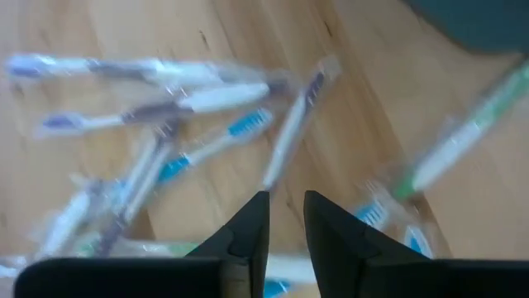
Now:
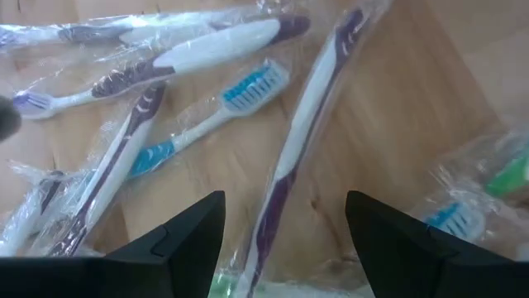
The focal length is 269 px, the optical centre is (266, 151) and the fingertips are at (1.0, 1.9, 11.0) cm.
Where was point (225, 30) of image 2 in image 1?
[231, 87]
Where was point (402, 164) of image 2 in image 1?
[343, 177]
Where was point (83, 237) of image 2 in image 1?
[123, 229]
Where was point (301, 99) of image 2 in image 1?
[281, 134]
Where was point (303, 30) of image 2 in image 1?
[284, 90]
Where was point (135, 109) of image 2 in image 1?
[160, 135]
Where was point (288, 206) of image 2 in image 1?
[271, 205]
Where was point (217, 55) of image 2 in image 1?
[225, 103]
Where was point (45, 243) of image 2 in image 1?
[93, 233]
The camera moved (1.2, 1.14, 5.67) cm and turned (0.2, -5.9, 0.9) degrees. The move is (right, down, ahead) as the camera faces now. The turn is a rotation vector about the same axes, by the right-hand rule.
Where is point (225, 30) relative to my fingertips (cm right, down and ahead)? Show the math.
Match in image 1: (231, 87)
Lens distortion: small
Without the rotation = (231, 87) rotated by (-0.2, 5.9, -0.9) degrees = (258, 89)
Disparity in y = 89 - 30 = 59 px
Pixels from centre = 89 - 151 = -62 px
Depth = (focal length × move down - pixels from centre × move ahead) / disparity = (269 × 1.14 - (-62) × 5.67) / 59 = (306.66 - (-351.54)) / 59 = 658.2 / 59 = 11.2 cm
Right of the camera = (x - centre x) × depth / focal length = (225 - 266) × 11.2 / 269 = -1.7 cm
Down from the camera = (y - centre y) × depth / focal length = (30 - 151) × 11.2 / 269 = -5.0 cm
Offset = (right, down, depth) - fingertips = (-1.7, -5.0, 11.2) - (1.0, 1.9, 11.0) = (-2.7, -6.9, 0.2) cm
Would the fingertips close on that exact spot? no
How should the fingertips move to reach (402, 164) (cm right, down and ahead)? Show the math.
Match in image 1: (343, 177)
Lens distortion: small
Without the rotation = (343, 177) rotated by (-0.2, 5.9, -0.9) degrees = (374, 177)
Disparity in x = 374 - 402 = -28 px
Pixels from centre = 374 - 266 = 108 px
Depth = (focal length × move right - pixels from centre × move ahead) / disparity = (269 × 1.2 - 108 × 5.67) / (-28) = (322.8 - 612.36) / (-28) = -289.56 / (-28) = 10.3 cm
Right of the camera = (x - centre x) × depth / focal length = (402 - 266) × 10.3 / 269 = 5.2 cm
Down from the camera = (y - centre y) × depth / focal length = (164 - 151) × 10.3 / 269 = 0.5 cm
Offset = (right, down, depth) - fingertips = (5.2, 0.5, 10.3) - (1.0, 1.9, 11.0) = (4.2, -1.4, -0.7) cm
Would the fingertips close on that exact spot? maybe
